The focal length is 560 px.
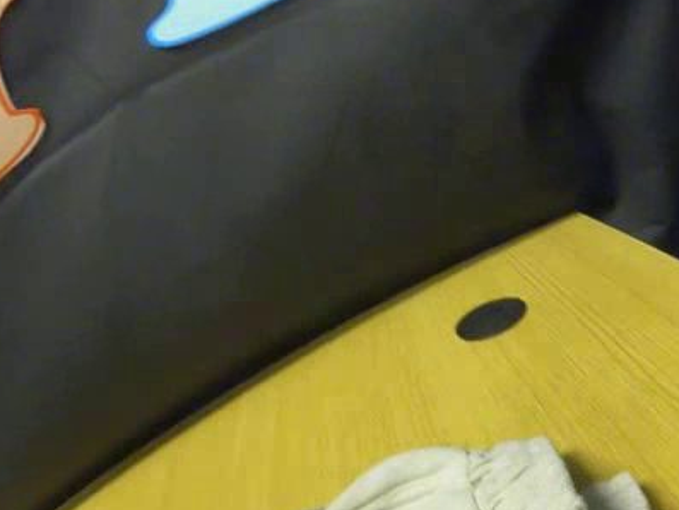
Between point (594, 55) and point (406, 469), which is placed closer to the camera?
point (406, 469)

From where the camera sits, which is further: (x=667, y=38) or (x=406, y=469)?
(x=667, y=38)

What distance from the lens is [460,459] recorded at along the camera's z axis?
8.16 inches

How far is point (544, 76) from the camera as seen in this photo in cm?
49.0

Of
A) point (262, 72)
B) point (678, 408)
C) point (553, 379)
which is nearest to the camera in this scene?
point (678, 408)

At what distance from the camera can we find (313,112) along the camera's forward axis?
46.5cm

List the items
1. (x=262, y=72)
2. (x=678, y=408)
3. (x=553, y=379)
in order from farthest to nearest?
(x=262, y=72), (x=553, y=379), (x=678, y=408)

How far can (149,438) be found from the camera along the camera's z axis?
0.556 meters

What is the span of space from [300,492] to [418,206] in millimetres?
312

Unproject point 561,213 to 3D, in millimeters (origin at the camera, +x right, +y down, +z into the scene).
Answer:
(228, -55, 548)

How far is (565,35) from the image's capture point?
479mm

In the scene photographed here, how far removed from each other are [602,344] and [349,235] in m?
0.280

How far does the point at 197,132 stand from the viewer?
1.488ft

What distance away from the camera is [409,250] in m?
0.540

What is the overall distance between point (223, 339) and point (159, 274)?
100mm

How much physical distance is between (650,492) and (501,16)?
46.2 centimetres

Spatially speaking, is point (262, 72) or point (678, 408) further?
point (262, 72)

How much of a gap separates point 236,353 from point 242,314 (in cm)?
4.7

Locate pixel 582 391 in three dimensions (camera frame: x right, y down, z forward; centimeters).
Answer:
(13.3, 8.4, 27.1)

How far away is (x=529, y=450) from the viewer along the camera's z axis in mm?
187

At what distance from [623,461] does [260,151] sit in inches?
15.45

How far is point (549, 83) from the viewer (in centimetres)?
49.4

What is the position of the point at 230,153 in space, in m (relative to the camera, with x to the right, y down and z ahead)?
(-0.101, -0.101, 0.467)
